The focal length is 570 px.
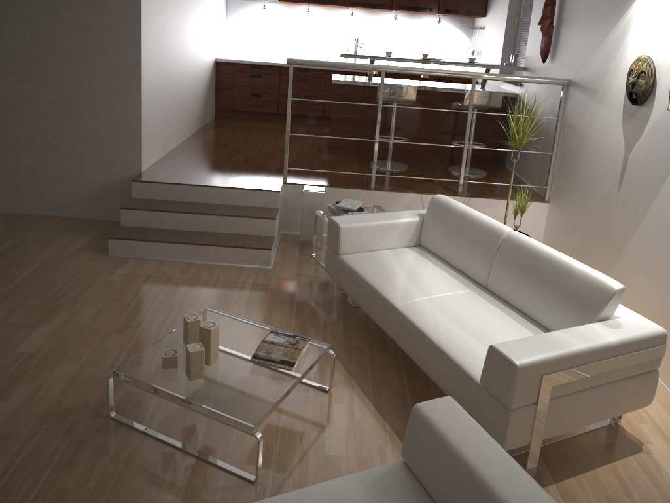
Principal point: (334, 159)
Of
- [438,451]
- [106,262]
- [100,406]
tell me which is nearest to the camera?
[438,451]

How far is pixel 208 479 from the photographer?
2.27 meters

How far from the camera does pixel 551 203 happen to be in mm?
4876

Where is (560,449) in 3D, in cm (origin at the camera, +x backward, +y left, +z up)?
(-259, -102, -131)

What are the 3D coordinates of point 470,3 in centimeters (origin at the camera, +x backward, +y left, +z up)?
(-742, -175, 202)

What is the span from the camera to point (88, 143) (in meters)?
4.83

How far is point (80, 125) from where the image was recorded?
15.7 feet

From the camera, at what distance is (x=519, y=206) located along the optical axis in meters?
4.29

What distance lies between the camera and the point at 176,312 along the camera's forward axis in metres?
3.53

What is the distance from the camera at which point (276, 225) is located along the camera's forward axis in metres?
4.54

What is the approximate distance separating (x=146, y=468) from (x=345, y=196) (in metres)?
2.91

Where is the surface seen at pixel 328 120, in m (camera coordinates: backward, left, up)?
(-7.80, 0.09, 0.54)

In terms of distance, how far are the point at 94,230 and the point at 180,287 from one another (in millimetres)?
1303

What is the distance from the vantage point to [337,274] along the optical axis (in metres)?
3.62

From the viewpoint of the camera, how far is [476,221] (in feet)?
11.3

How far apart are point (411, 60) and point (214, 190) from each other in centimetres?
241

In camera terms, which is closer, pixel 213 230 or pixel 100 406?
pixel 100 406

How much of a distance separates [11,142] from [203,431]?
3.42 m

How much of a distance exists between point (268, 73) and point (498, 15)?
3.00 m

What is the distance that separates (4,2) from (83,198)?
1.70 metres

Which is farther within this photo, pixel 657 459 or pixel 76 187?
pixel 76 187

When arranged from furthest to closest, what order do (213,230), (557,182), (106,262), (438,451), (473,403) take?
1. (557,182)
2. (213,230)
3. (106,262)
4. (473,403)
5. (438,451)

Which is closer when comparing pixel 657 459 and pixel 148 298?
pixel 657 459
